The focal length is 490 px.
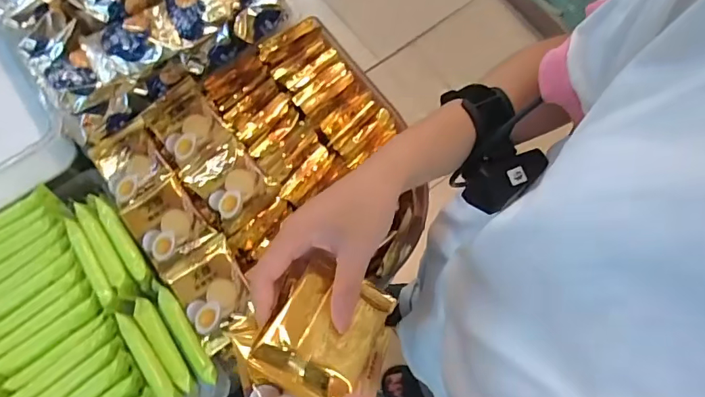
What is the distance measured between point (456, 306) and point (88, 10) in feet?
1.470

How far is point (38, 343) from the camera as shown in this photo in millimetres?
449

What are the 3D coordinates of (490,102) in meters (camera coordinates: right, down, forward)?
(0.103, -0.072, 0.371)

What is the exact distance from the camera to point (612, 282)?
0.736 ft

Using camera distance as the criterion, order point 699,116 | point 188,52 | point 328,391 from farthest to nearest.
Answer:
point 188,52, point 328,391, point 699,116

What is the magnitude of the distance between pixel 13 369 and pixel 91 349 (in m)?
0.076

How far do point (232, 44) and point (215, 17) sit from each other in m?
0.047

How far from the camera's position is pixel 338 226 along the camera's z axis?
12.76 inches

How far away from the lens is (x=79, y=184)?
0.530 meters

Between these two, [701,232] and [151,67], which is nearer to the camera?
[701,232]

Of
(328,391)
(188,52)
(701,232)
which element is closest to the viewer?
(701,232)

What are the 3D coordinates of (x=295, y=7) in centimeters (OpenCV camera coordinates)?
(-19.9, -66.5, 169.9)

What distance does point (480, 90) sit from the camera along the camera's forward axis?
0.380m

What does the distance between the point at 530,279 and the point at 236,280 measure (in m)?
0.278

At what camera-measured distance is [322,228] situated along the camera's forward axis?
0.320 m

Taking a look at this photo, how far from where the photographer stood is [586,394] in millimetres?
238

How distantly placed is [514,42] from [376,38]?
1.634 feet

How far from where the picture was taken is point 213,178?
19.60 inches

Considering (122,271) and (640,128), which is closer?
(640,128)

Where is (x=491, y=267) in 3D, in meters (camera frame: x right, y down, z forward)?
(0.089, 0.045, 0.317)

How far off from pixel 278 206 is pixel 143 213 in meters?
0.134

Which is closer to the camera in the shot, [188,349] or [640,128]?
[640,128]

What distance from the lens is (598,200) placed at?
230 mm
